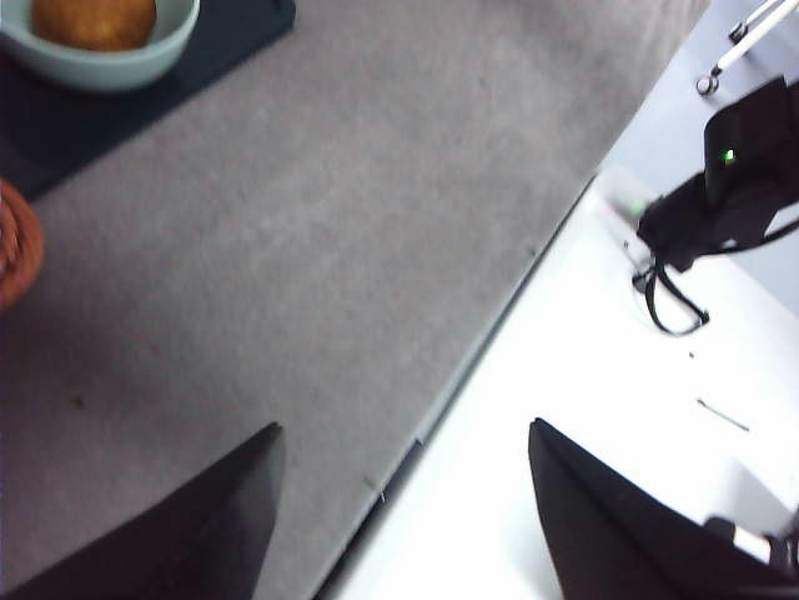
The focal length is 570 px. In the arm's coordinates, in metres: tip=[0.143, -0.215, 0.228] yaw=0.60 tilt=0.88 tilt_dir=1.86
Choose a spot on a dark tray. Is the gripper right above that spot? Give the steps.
Dark tray: at (56, 130)
Going straight down, the gripper lands at: (272, 526)
Offset right in the picture ≈ -0.149 m
Offset up in the picture ≈ 0.207 m
Picture right, in the arm's axes = (cos(yaw), sin(yaw)) = (cos(0.60), sin(0.60)) = (0.825, 0.565)
Picture up, in the arm's axes = (-sin(yaw), cos(yaw)) = (-0.565, 0.825)
Move = offset right · picture right + offset up · picture up = -0.149 · (0.825, 0.565) + 0.207 · (-0.565, 0.825) = (-0.240, 0.087) m
Goal = tip + move = (0.143, -0.215) + (-0.240, 0.087) = (-0.097, -0.128) m
Distance to move = √((-0.240)² + 0.087²) = 0.255 m
Lined up (within 0.02 m)? 0.255 ≥ 0.02, so no
